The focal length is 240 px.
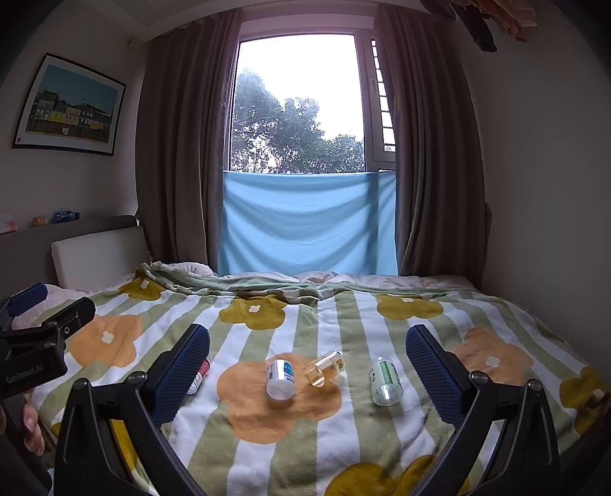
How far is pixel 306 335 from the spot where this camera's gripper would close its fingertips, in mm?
601

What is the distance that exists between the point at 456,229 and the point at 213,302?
4.337ft

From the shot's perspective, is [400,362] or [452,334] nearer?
[400,362]

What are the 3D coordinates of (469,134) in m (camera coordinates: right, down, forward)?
(0.974, -0.754, 0.990)

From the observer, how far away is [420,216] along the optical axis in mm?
1138

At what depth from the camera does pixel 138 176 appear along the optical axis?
3.759 ft

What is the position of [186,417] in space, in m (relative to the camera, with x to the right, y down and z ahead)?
(-0.237, 0.309, 0.345)

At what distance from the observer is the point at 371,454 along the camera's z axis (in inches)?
10.88

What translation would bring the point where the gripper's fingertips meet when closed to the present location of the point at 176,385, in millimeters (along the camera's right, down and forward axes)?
(-53, 14, -55)

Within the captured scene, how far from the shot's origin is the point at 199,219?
1.19 metres

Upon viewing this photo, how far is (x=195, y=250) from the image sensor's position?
122.6cm

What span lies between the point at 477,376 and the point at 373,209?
1.38 metres

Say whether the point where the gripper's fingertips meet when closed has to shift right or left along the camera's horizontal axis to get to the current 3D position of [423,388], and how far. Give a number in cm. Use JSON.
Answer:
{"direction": "right", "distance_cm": 25.9}

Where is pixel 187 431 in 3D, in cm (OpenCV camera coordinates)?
(-22.1, 31.9, 31.2)

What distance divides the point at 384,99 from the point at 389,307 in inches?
50.81

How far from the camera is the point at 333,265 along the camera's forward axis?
141.6cm

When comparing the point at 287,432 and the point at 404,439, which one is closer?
the point at 404,439

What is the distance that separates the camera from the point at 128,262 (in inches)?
40.83

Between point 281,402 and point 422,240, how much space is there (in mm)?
1082

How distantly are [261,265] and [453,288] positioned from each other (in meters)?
1.10

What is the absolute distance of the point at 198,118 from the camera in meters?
1.05

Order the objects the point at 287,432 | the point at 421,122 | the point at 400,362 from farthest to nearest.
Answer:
the point at 421,122 > the point at 400,362 > the point at 287,432

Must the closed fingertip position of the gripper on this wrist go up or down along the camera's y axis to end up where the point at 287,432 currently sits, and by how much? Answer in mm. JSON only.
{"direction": "down", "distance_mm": 277}

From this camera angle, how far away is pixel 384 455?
27.0cm

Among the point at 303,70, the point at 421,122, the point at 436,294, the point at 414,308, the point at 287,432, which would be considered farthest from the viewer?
the point at 303,70

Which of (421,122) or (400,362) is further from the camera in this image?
(421,122)

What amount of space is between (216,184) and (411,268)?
1.20 m
